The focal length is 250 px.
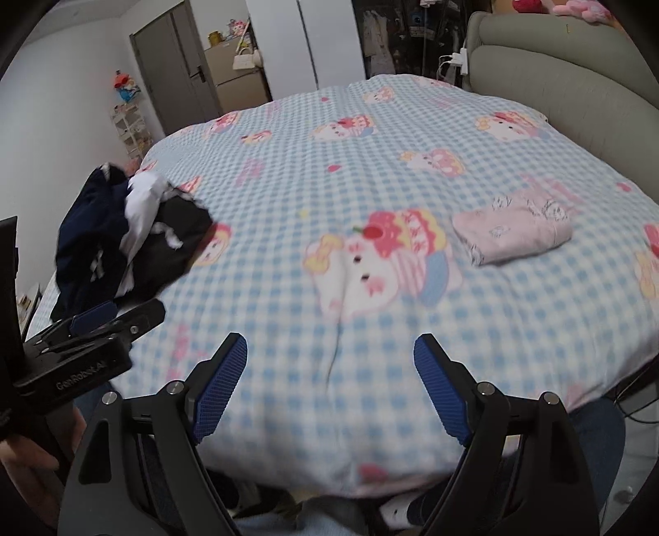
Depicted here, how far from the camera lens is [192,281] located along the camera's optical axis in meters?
0.388

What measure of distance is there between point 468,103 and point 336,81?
137.2cm

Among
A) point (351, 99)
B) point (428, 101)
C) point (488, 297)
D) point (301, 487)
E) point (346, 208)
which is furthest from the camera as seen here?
point (351, 99)

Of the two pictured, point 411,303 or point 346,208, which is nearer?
point 411,303

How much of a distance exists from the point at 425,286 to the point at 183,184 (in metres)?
0.787

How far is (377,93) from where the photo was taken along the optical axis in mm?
857

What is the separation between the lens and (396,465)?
181 millimetres

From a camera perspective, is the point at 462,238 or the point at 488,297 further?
the point at 462,238

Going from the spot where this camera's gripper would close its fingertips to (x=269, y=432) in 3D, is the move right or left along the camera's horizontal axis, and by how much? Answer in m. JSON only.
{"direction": "left", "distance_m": 0.061}

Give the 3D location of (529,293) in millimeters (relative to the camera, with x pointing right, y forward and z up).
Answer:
(251, 242, -27)

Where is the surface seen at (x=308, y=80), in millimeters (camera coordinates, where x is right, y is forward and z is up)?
(-149, 1557, 1480)

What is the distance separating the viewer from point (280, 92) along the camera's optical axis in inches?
64.72

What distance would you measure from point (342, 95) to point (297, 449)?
3.821 ft

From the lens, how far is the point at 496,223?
33.9cm

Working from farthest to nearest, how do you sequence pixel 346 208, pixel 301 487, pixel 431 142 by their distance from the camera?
pixel 431 142 > pixel 346 208 > pixel 301 487

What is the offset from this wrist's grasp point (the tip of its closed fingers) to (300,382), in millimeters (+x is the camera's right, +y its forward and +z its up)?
(-29, 119, -80)

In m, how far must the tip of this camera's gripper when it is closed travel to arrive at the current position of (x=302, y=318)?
0.167

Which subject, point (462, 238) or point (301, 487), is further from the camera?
point (462, 238)

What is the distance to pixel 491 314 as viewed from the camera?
236 millimetres

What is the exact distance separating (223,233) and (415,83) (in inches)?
39.71

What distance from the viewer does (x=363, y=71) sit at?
1.466 m

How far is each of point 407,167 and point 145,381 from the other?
0.630 metres

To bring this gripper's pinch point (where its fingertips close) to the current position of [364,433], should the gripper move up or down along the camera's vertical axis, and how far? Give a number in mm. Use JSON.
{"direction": "down", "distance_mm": 117}

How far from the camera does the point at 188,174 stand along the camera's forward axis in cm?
75.7

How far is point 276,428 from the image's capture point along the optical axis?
22.2 centimetres

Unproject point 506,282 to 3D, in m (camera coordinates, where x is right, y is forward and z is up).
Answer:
(0.228, 0.265, -0.013)

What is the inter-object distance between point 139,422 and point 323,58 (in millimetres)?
2133
